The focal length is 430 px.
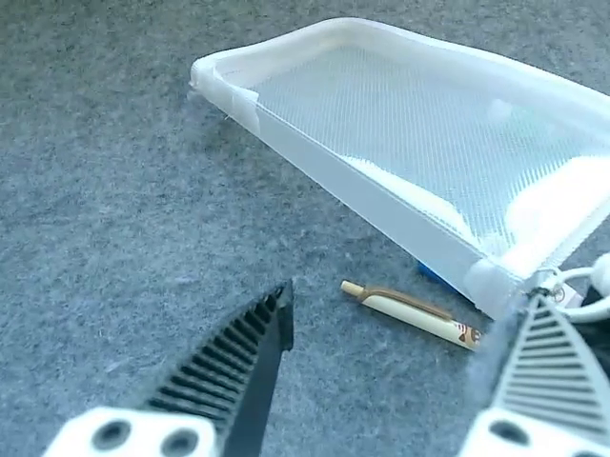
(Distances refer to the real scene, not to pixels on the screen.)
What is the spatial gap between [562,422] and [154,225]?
238 millimetres

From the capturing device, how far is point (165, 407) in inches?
3.28

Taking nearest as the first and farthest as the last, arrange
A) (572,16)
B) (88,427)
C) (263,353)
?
(88,427) → (263,353) → (572,16)

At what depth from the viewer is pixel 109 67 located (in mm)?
318

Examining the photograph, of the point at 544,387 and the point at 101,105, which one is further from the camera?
the point at 101,105

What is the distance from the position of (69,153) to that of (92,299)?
106mm

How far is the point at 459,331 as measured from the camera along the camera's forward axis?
229 mm

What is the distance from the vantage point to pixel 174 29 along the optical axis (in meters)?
0.331

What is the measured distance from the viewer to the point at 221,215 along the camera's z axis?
0.879ft

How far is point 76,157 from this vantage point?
0.286 m

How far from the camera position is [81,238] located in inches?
10.34

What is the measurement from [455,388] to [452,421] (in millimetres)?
16

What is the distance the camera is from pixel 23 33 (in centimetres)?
33.4

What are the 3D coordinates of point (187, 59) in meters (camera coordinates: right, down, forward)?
(-0.088, -0.126, 0.319)

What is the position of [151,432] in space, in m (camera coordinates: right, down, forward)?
(-0.027, 0.034, 0.074)

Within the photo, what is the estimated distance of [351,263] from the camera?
253 mm

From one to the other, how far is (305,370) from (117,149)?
18.9 centimetres

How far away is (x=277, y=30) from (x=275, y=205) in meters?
0.148

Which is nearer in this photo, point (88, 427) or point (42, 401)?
point (88, 427)

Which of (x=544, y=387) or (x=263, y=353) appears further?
(x=263, y=353)

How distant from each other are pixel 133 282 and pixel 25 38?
0.228m

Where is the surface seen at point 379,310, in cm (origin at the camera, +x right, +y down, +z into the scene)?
(4.1, 4.5, 23.9)

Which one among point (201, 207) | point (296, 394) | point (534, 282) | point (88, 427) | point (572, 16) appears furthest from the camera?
point (572, 16)
